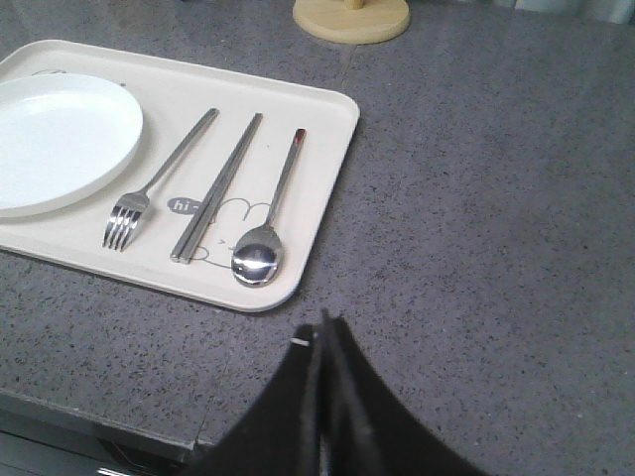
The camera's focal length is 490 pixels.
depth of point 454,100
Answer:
52.0 cm.
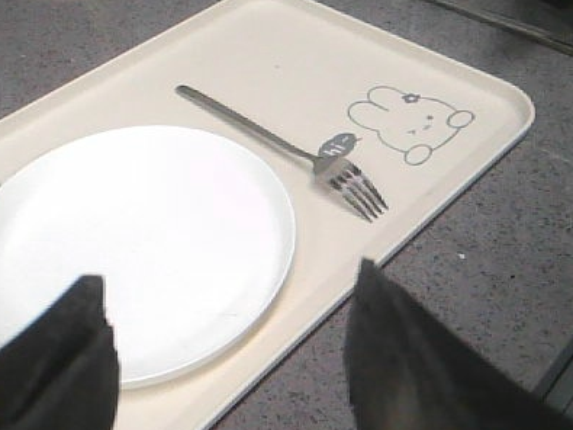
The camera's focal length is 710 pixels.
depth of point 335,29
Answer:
55.2 cm.
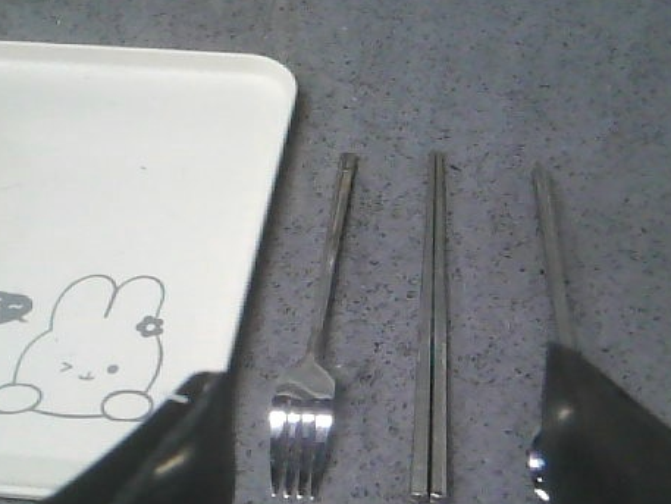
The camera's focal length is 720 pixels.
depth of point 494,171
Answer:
38.1 cm.
